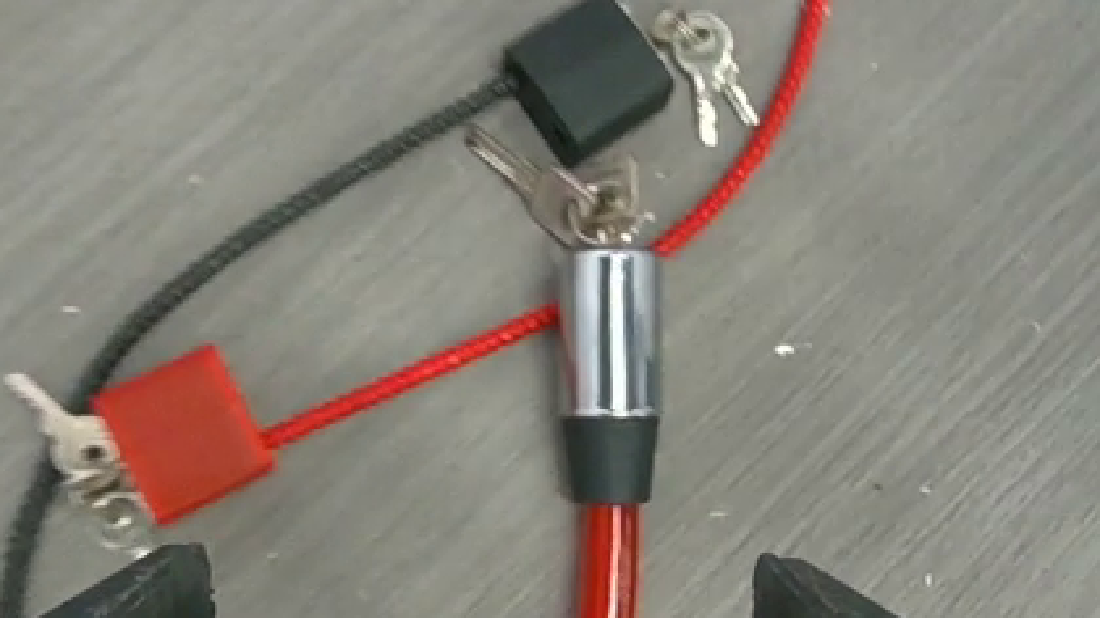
- width of the small black box at (585, 69)? Use centimeters. Format: JSON
- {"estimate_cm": 3.5}
- What is the direct line distance between the key at (85, 454) and the small black box at (585, 69)? Use centimeters. Format: JSON
- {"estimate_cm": 15.2}
- Guess how far the small black box at (585, 69) is from the lens. Use centimeters. Format: JSON
- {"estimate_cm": 27.9}
